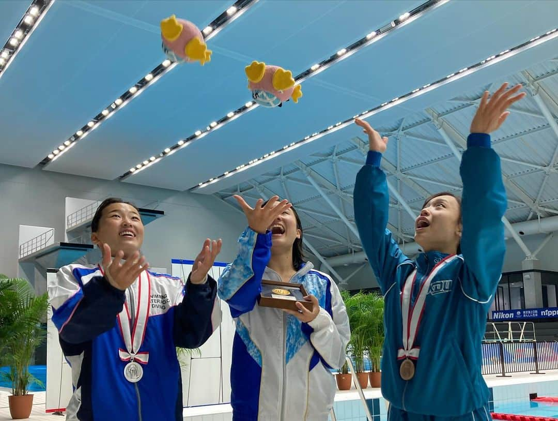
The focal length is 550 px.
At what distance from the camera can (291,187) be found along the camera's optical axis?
90.9 feet

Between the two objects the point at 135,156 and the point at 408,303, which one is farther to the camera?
the point at 135,156

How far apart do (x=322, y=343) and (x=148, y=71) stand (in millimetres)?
13121

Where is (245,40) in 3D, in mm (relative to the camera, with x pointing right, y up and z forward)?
(-765, 3898, 12734)

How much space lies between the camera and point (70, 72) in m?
14.0

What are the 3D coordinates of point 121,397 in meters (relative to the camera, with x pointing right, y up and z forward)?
(-0.62, -0.74, 2.19)

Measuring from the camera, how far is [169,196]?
1057 inches

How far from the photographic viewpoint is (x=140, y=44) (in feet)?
42.3

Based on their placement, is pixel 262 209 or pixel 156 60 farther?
pixel 156 60

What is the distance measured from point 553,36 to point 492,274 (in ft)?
43.0

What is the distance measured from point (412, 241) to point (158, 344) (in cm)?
2803

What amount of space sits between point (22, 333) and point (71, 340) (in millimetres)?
8257

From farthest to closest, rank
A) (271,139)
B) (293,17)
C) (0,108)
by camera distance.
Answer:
(271,139), (0,108), (293,17)

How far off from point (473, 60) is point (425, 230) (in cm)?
1293

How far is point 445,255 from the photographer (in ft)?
8.16

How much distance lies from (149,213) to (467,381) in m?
18.5

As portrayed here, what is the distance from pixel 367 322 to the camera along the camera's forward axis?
1121 cm

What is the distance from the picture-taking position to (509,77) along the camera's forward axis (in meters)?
17.5

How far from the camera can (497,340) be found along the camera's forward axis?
555 inches

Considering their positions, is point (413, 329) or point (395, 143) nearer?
point (413, 329)

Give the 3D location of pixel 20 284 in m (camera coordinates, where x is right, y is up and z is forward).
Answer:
(-4.74, -1.35, 10.18)

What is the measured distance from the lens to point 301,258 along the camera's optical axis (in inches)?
116

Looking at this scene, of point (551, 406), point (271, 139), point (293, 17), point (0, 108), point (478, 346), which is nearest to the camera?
point (478, 346)
